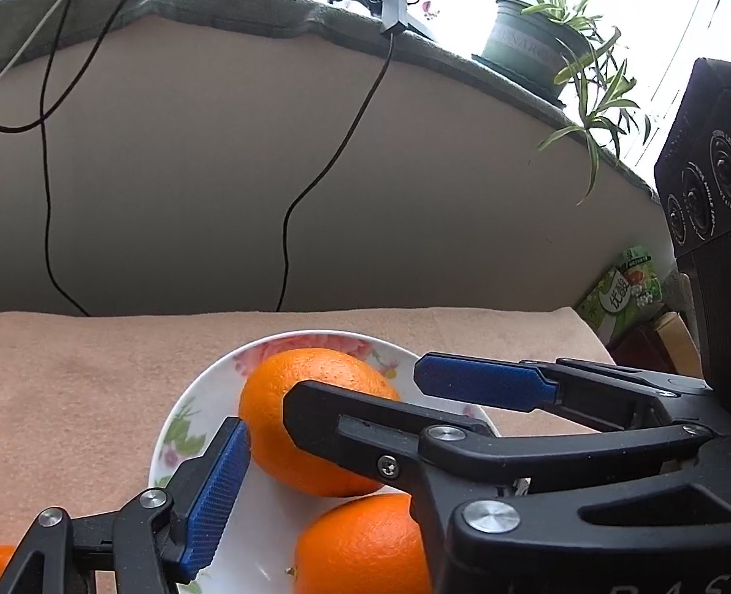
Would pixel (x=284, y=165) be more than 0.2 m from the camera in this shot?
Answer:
yep
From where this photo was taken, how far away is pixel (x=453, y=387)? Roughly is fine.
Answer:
Around 0.15 m.
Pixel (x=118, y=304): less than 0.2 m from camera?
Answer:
nope
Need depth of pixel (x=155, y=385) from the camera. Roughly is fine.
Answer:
About 0.17 m from the camera.
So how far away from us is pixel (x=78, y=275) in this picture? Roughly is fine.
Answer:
Roughly 0.29 m from the viewpoint.
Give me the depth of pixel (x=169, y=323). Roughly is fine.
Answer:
Estimated at 0.21 m.
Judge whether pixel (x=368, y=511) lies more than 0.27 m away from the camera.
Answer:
nope
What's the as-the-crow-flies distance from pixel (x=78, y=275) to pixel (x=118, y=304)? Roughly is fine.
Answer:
roughly 0.06 m
